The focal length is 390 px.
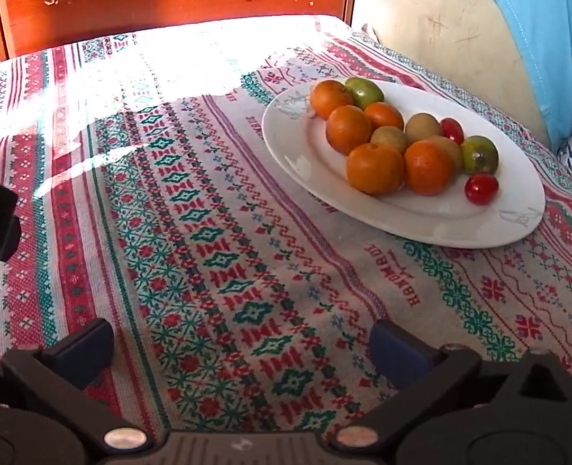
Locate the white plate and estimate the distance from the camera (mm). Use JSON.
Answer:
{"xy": [506, 229], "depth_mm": 196}

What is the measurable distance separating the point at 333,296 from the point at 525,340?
98 millimetres

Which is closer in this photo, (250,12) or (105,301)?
(105,301)

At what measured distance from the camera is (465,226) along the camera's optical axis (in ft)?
0.66

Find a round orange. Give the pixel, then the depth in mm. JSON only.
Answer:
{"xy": [374, 169], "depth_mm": 203}

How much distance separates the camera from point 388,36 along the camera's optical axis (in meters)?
0.44

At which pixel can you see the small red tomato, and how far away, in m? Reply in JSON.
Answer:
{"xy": [480, 188], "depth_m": 0.215}

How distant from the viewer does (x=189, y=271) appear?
0.17 m

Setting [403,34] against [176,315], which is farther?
[403,34]

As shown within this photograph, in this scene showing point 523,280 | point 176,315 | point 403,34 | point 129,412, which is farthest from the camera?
point 403,34

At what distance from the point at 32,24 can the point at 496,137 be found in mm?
462

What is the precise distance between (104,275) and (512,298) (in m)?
0.20

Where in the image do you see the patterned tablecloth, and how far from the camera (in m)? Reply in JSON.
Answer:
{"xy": [193, 245], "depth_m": 0.183}

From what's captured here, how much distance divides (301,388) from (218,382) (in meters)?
0.03

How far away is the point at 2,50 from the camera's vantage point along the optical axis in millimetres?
318

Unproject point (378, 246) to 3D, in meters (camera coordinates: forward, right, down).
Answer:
(0.190, 0.045, 0.007)

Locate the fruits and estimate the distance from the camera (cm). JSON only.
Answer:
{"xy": [400, 142], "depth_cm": 22.5}

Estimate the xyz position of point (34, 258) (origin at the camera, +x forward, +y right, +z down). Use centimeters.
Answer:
(16.7, -12.4, 1.3)

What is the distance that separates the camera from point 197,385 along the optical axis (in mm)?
133

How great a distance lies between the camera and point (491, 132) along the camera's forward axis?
284mm

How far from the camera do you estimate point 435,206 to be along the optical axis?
216 millimetres

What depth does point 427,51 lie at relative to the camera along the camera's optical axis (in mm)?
395
